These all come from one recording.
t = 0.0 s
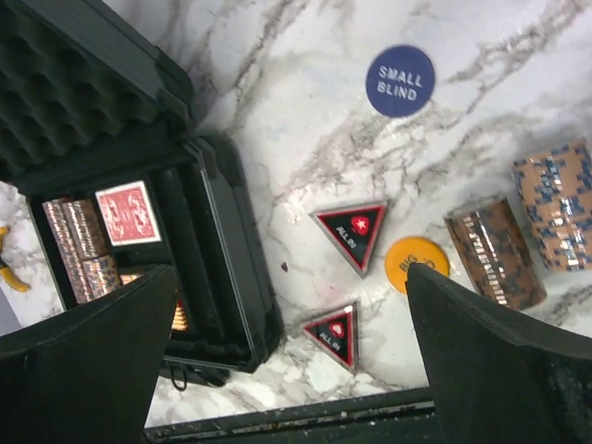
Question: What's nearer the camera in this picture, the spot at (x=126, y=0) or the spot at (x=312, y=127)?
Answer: The spot at (x=312, y=127).

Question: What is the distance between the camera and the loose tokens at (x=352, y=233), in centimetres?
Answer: 31.3 centimeters.

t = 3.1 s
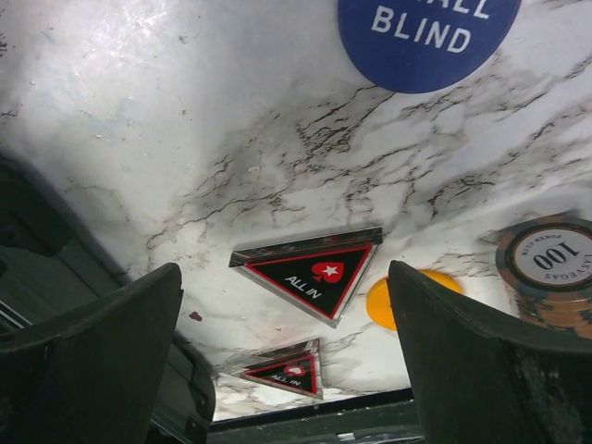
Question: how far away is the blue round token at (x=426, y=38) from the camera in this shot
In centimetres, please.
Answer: 10.3 centimeters.

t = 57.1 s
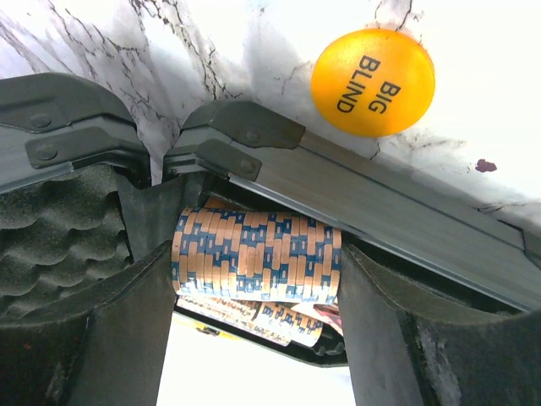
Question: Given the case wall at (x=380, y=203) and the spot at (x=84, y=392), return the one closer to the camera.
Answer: The spot at (x=84, y=392).

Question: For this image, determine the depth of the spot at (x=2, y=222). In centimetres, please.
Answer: 13.5 centimeters.

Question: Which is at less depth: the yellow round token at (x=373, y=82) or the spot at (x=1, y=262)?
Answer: The yellow round token at (x=373, y=82).

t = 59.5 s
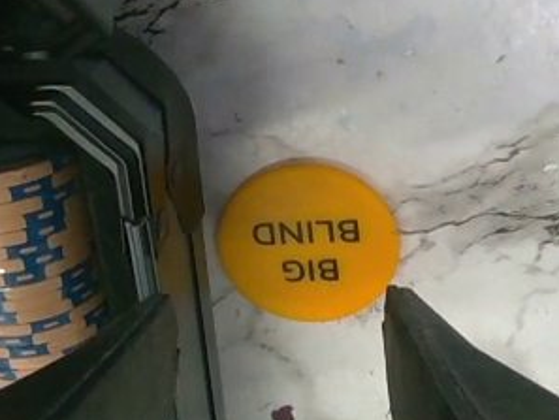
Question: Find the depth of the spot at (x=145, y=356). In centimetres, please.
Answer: 12.6 centimeters.

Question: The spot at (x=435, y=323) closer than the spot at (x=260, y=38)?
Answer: Yes.

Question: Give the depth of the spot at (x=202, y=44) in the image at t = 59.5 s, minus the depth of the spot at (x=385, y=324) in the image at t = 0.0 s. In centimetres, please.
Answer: -15.2 centimeters.

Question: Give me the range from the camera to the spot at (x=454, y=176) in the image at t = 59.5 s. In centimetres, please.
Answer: 18.5 centimeters.

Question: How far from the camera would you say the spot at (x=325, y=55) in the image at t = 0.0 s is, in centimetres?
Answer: 29.3 centimeters.

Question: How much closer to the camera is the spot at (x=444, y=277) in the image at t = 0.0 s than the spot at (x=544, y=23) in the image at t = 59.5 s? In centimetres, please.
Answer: 4.1 centimeters.

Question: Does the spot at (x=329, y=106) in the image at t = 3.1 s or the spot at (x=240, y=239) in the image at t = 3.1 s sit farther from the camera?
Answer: The spot at (x=240, y=239) in the image at t = 3.1 s.

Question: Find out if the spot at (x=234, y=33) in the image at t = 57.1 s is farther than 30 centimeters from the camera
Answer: No.

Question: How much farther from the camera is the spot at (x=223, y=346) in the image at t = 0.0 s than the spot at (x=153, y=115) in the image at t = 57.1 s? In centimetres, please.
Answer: 19.4 centimeters.

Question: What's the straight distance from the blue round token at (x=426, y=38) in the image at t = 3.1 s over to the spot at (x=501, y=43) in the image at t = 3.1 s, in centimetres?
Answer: 2.2 centimeters.

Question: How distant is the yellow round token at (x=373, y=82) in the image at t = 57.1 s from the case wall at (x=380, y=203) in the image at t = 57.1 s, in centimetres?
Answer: 5.0 centimeters.

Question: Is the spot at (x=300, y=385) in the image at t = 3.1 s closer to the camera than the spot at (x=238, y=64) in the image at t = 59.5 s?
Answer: No.

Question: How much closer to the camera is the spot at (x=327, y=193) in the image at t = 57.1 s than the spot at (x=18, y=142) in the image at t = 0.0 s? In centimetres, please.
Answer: 27.5 centimeters.

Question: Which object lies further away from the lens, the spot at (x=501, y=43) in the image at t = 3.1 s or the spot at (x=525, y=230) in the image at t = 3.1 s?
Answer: The spot at (x=525, y=230) in the image at t = 3.1 s.

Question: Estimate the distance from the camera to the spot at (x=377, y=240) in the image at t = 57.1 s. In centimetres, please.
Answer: 13.5 centimeters.

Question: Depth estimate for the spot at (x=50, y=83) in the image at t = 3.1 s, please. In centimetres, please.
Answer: 12.2 centimeters.

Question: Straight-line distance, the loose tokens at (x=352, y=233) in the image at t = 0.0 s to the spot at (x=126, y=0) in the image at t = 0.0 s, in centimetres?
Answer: 31.7 centimeters.

